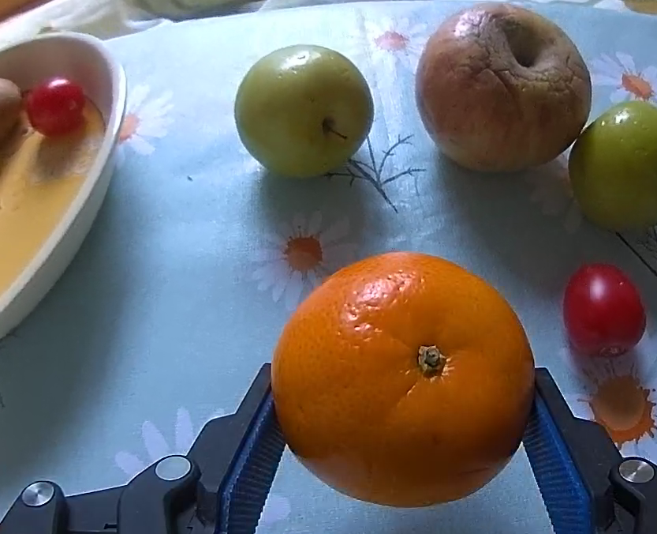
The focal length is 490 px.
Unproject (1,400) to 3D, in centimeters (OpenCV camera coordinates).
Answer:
(-13.8, 5.5, 16.3)

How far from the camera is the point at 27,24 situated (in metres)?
0.558

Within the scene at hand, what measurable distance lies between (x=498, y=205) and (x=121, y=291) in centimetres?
15.8

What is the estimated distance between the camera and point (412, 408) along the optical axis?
0.275ft

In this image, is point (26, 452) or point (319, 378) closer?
point (319, 378)

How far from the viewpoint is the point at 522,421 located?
0.093 m

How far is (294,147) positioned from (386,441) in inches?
4.74

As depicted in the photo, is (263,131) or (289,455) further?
(263,131)

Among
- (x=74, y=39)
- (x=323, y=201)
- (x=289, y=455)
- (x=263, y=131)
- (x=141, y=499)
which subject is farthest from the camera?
(x=74, y=39)

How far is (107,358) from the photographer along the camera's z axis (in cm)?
17.1

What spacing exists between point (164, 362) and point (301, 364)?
95mm

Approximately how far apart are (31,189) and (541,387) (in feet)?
0.757

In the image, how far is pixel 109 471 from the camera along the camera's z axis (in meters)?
0.149

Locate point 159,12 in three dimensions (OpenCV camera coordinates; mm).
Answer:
(-251, -350, 591)

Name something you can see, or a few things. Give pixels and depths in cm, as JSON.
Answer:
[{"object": "table", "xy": [159, 274], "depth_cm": 18.6}]

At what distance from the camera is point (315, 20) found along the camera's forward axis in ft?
0.870

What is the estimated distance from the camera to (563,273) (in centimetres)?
17.4

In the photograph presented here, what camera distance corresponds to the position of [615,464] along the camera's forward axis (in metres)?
0.071
